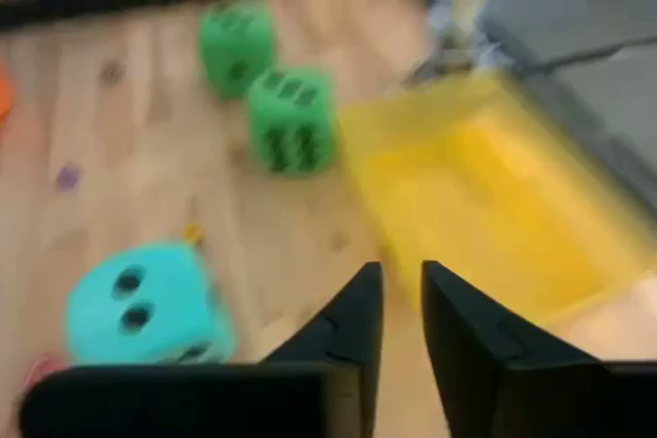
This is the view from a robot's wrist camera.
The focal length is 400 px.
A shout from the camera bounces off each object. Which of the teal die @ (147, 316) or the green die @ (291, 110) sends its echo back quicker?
the teal die
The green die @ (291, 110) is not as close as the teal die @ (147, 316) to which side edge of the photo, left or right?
left
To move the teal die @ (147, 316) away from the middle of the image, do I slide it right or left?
left
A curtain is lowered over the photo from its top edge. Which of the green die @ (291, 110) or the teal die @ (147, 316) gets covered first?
the green die
